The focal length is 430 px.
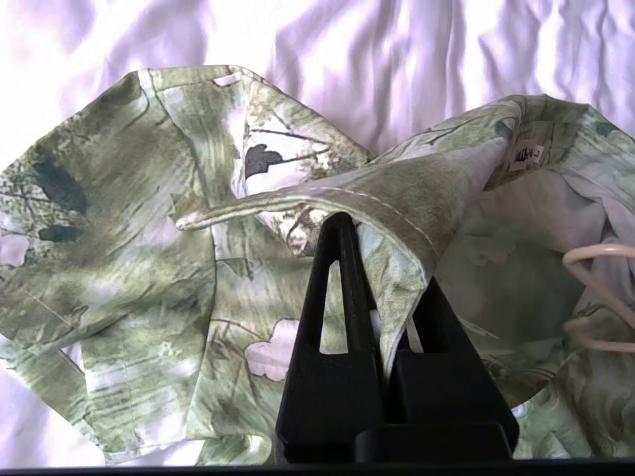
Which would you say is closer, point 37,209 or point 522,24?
point 37,209

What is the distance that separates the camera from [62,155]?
0.23m

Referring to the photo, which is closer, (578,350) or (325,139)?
(325,139)

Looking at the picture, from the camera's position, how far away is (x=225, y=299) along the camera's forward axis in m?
0.26

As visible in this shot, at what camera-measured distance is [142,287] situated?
0.822 feet

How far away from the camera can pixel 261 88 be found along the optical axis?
0.25m

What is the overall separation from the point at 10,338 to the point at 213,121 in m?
0.17

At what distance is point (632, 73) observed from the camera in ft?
1.14

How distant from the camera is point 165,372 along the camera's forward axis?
248mm

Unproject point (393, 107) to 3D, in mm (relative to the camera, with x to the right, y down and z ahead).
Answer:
(53, -91, 300)

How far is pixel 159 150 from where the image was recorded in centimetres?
24.6

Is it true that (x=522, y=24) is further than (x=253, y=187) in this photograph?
Yes

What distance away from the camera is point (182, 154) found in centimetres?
24.9

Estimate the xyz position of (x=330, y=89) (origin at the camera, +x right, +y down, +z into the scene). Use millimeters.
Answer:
(9, -100, 289)

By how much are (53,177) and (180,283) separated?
8.8cm

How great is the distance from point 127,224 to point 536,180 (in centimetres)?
26.4

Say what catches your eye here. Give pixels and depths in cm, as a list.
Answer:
- shirt (178, 218): 24.9 cm

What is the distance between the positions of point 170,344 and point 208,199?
0.09m
